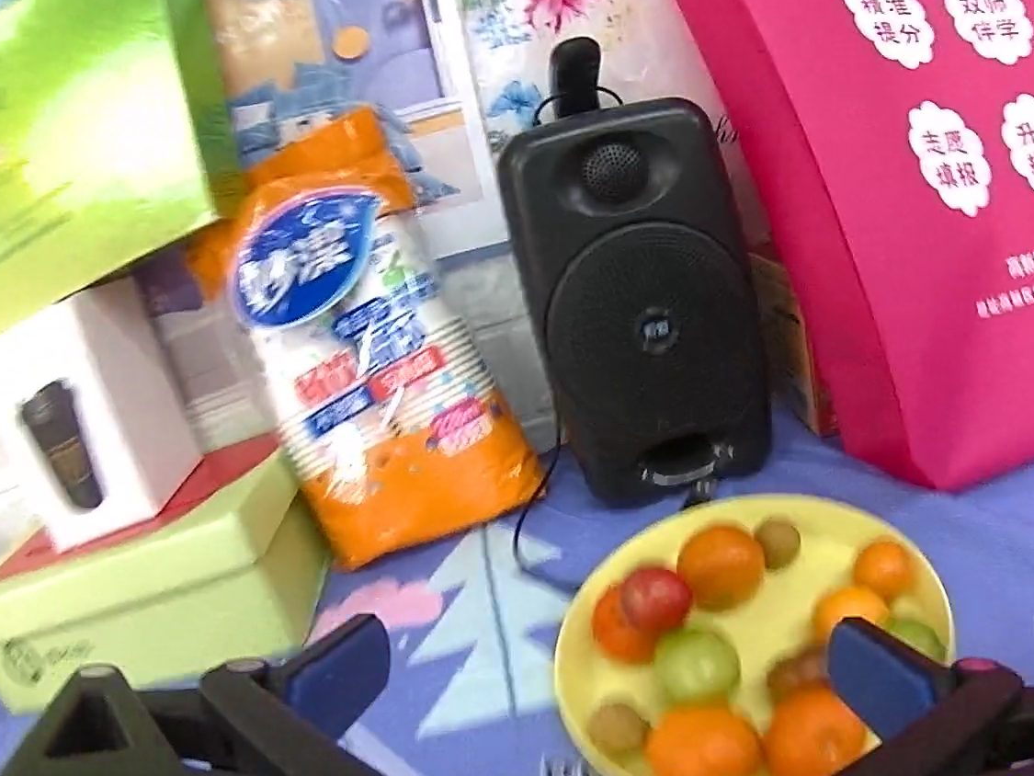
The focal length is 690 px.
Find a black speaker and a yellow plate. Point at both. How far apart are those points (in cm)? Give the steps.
Black speaker: at (619, 203), depth ≈ 35.1 cm
Yellow plate: at (766, 627), depth ≈ 31.8 cm
Gap across the image ≈ 22.9 cm
Depth gap = 35.1 − 31.8 = 3.3 cm
Total distance = √(gap across the image² + depth gap²) = √(22.9² + 3.3²) = 23.1 cm
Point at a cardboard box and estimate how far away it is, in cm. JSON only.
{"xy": [67, 145], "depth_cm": 28.1}
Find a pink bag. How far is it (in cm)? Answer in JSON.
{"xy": [904, 58], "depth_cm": 33.4}
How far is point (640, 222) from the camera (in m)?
0.351
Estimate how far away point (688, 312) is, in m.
0.371
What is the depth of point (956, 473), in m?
0.348
